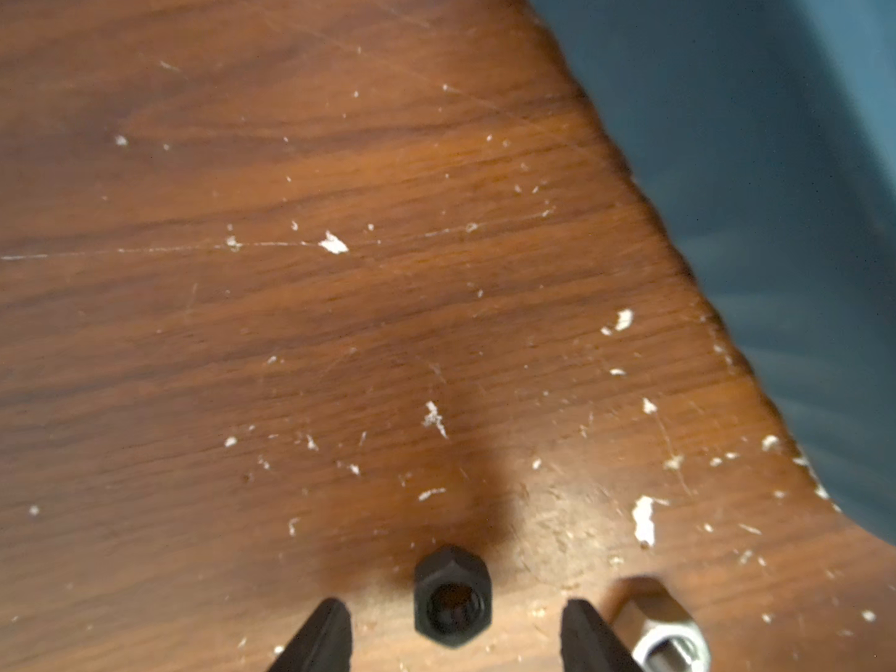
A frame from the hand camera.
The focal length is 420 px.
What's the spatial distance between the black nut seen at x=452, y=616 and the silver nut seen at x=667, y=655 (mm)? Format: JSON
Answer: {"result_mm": 65}
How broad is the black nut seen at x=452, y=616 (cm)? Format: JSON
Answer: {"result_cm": 2.0}
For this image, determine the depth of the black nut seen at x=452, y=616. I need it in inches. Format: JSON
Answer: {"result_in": 4.4}
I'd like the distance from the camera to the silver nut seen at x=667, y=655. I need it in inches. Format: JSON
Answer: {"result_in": 4.7}
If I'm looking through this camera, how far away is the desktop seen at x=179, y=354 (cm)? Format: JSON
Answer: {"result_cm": 10.4}
